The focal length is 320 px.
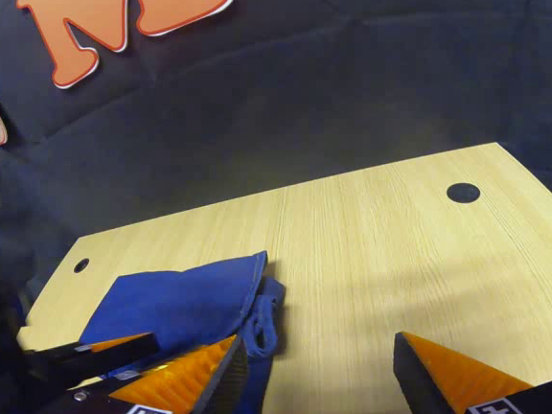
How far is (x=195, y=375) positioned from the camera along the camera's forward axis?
0.107 metres

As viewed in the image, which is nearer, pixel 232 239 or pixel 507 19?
pixel 507 19

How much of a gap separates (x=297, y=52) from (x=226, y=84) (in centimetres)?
12.6

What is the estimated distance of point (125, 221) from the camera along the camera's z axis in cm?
74.4

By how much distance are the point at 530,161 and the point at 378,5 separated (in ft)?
1.487

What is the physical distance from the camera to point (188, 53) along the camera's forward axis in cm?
40.7

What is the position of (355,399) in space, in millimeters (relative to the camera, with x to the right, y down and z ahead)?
(71, 213, 237)

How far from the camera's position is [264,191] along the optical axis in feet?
2.061

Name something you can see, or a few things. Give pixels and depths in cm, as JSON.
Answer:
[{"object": "table", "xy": [424, 280], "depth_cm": 32.2}]

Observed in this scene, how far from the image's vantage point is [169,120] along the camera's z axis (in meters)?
0.509

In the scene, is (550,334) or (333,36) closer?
(550,334)

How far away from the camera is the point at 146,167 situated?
59.9cm

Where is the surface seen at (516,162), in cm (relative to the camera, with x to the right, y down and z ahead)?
(40.5, -9.0, 40.1)

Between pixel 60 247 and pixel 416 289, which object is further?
pixel 60 247

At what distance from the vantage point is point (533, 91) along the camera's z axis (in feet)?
1.166

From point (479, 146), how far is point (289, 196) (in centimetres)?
38.4

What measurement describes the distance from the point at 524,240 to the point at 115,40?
68.7cm

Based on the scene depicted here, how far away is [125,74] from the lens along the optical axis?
43.4 centimetres
